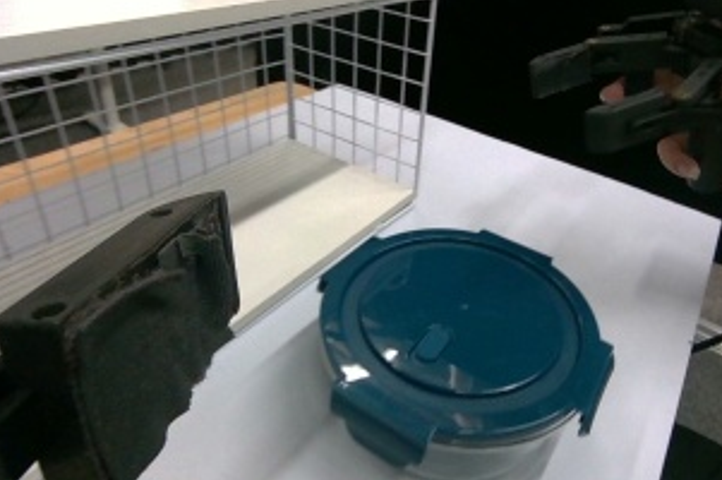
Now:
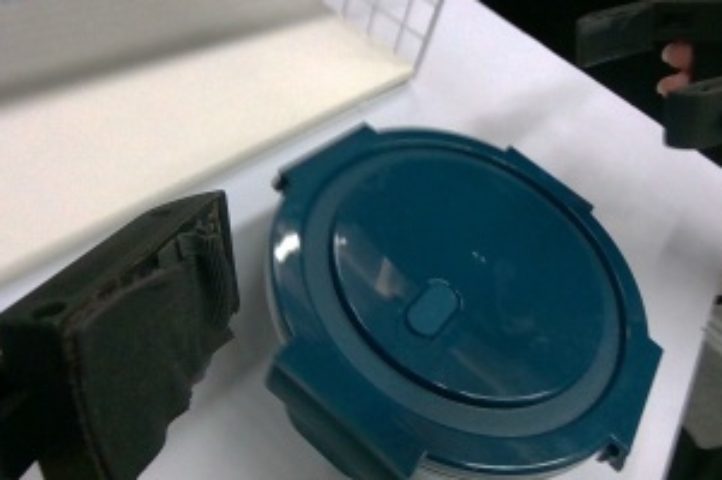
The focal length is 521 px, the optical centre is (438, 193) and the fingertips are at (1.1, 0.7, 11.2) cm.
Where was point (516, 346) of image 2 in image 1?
[497, 357]
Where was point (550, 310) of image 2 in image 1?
[521, 330]
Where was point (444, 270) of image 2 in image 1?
[439, 317]
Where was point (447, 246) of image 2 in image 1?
[440, 302]
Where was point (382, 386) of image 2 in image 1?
[403, 394]
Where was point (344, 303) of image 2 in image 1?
[373, 350]
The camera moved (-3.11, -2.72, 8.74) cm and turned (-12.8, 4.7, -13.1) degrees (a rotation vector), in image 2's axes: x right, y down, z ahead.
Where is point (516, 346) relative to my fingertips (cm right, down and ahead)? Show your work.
Same point in image 1: (497, 357)
Lens distortion: small
Corrected for the turn = (497, 357) rotated by (12.8, -4.7, 13.1) degrees = (429, 240)
Disparity in y = 240 - 346 = -106 px
Pixels from centre = 240 - 193 = 47 px
Depth = (focal length * move down - pixels from centre * move ahead) / disparity = (521 * (-2.72) - 47 * 8.74) / (-106) = (-1417.12 - 410.78) / (-106) = -1827.9 / (-106) = 17.2 cm
Right of the camera = (x - centre x) * depth / focal length = (516 - 438) * 17.2 / 521 = 2.6 cm
Down from the camera = (y - centre y) * depth / focal length = (346 - 193) * 17.2 / 521 = 5.1 cm
Offset = (right, down, depth) - fingertips = (2.6, 5.1, 17.2) - (1.1, 0.7, 11.2) = (1.5, 4.4, 6.0) cm
Is that point where the fingertips would close? no
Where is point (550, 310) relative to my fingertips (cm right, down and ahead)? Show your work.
Same point in image 1: (521, 330)
Lens distortion: small
Corrected for the turn = (521, 330) rotated by (12.8, -4.7, 13.1) degrees = (457, 221)
Disparity in x = 457 - 550 = -93 px
Pixels from centre = 457 - 438 = 19 px
Depth = (focal length * move right - pixels from centre * move ahead) / disparity = (521 * (-3.11) - 19 * 8.74) / (-93) = (-1620.31 - 166.06) / (-93) = -1786.37 / (-93) = 19.2 cm
Right of the camera = (x - centre x) * depth / focal length = (550 - 438) * 19.2 / 521 = 4.1 cm
Down from the camera = (y - centre y) * depth / focal length = (310 - 193) * 19.2 / 521 = 4.3 cm
Offset = (right, down, depth) - fingertips = (4.1, 4.3, 19.2) - (1.1, 0.7, 11.2) = (3.0, 3.6, 8.0) cm
Is that point where the fingertips would close? no
